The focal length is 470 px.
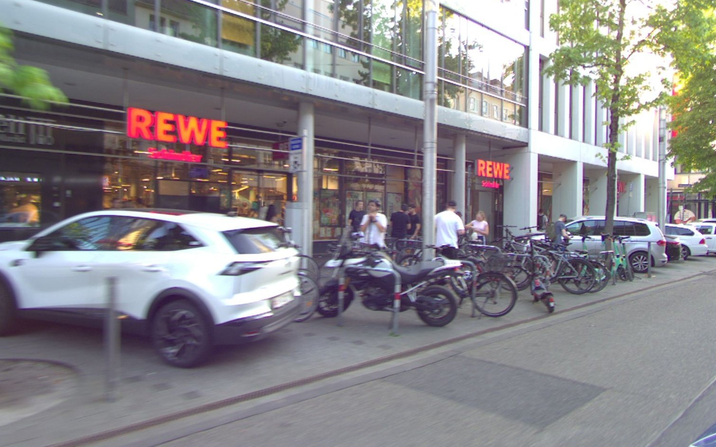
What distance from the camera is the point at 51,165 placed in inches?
400

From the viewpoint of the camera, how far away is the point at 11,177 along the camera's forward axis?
31.6ft

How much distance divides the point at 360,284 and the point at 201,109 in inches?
284

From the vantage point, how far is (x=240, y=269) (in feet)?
15.7

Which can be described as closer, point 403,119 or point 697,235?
point 403,119

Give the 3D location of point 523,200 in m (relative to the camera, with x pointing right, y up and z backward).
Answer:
(6.15, 0.83, -17.99)

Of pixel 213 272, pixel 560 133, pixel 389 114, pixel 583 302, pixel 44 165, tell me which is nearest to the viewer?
pixel 213 272

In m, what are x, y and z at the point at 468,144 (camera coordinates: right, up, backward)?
(4.09, 2.84, -17.81)

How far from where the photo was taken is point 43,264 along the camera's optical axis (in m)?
5.25

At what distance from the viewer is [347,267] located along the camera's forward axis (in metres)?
6.78

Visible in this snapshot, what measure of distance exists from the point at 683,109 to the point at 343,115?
68.7 feet

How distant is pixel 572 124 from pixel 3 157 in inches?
800

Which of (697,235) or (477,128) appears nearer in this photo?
(477,128)

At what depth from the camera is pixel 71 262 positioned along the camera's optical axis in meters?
5.16

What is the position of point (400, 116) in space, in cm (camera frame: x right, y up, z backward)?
(116, 286, -1301)

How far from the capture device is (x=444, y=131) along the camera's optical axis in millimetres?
15715

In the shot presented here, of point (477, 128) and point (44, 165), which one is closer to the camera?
point (44, 165)

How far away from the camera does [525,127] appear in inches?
687

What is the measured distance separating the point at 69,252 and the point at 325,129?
395 inches

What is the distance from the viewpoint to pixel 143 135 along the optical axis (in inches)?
339

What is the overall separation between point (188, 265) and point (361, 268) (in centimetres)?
265

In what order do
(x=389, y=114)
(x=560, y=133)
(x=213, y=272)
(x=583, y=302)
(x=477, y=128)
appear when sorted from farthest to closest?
(x=560, y=133)
(x=477, y=128)
(x=389, y=114)
(x=583, y=302)
(x=213, y=272)

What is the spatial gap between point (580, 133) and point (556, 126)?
2313 millimetres
